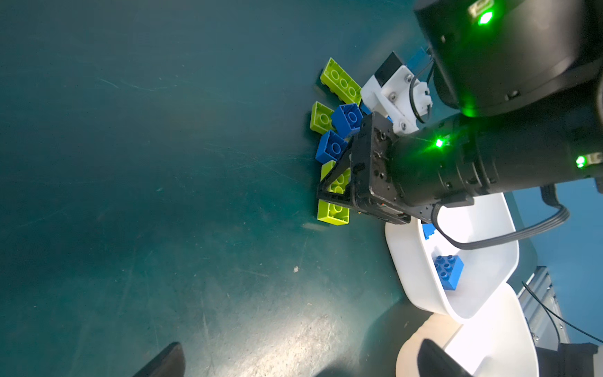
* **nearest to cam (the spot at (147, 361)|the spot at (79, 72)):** The spot at (147, 361).
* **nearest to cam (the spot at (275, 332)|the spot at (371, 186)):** The spot at (371, 186).
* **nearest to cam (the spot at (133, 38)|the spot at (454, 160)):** The spot at (454, 160).
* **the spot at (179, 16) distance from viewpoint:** 0.249 metres.
